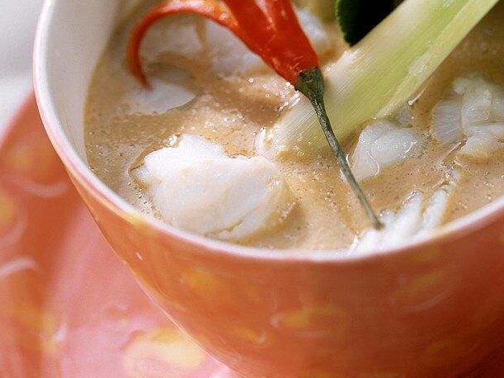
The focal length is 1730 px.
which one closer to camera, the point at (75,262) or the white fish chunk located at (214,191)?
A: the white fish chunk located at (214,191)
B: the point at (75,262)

A

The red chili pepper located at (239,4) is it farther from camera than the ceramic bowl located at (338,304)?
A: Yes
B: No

A

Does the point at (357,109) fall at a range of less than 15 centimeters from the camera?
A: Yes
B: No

B

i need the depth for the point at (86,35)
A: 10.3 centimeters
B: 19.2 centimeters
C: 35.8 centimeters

C

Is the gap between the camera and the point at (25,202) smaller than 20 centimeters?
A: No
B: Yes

A

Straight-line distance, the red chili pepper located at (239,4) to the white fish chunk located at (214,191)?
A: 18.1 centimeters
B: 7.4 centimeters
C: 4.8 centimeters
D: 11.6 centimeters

C

